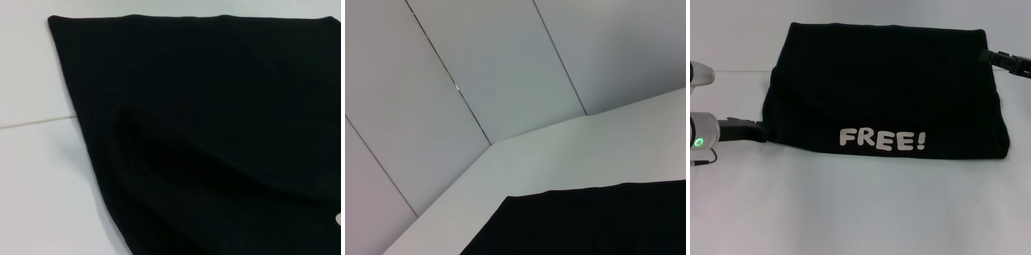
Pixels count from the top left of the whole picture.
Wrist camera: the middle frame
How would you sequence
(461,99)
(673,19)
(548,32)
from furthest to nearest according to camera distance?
(461,99) → (548,32) → (673,19)

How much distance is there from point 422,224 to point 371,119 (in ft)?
1.026

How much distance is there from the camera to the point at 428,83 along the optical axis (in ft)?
3.338

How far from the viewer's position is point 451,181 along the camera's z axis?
3.388 feet

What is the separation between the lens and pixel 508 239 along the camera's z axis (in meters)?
0.577

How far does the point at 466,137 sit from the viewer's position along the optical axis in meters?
1.098

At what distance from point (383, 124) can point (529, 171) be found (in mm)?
429

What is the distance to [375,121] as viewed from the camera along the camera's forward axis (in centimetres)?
88.3

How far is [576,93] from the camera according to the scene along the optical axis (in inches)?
36.95

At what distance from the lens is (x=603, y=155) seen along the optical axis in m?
0.686

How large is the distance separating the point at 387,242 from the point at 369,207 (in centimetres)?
10.5

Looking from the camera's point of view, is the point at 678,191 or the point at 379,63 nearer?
the point at 678,191

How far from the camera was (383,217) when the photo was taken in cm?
86.5

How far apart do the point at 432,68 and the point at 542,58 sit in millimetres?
361

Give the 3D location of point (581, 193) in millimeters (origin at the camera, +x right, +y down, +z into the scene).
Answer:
(114, 119, 589)

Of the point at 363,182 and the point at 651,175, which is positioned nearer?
the point at 651,175

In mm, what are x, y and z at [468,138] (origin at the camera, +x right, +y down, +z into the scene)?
(-172, 34, 1103)
